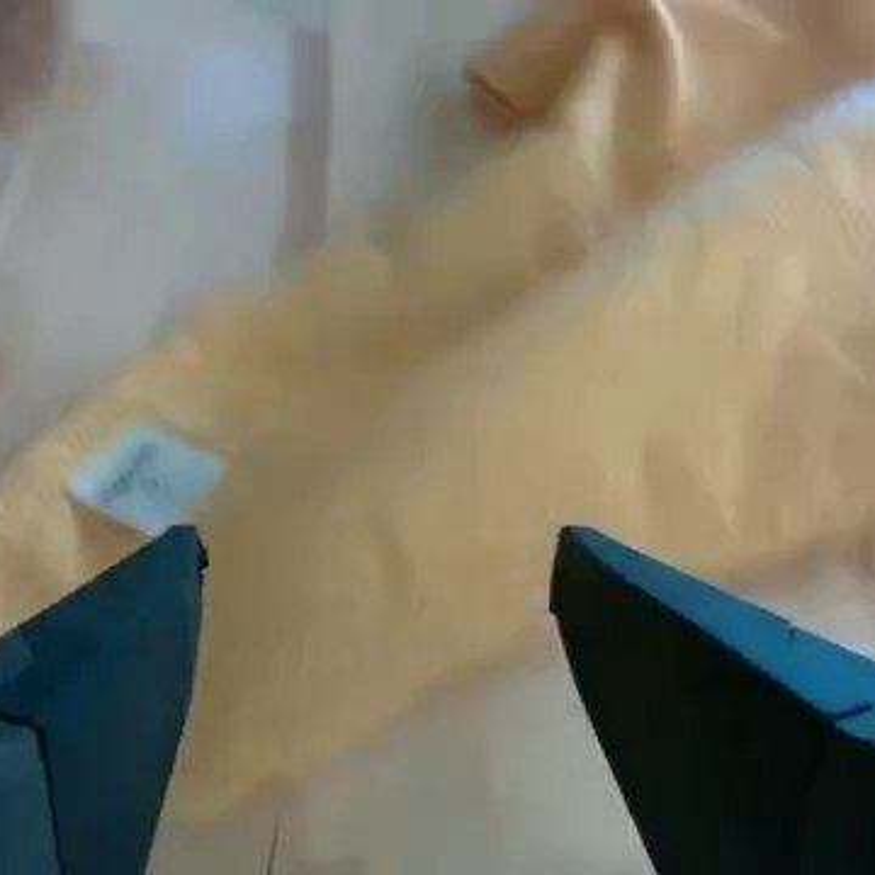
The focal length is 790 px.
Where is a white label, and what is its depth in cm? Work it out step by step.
Pixel: (149, 477)
Edges: (98, 455), (197, 503)
Size in the image = sqrt((197 - 98)^2 + (503 - 455)^2) = 110 px
Physical size: about 2.7 cm
Depth = focal length * physical size / size in the image = 790 * 2.7 / 110 = 19.4 cm
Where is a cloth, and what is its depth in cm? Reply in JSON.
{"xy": [727, 339], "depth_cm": 21.3}
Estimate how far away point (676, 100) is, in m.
0.256
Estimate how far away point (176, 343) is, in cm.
21.5
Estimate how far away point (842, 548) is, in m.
0.249
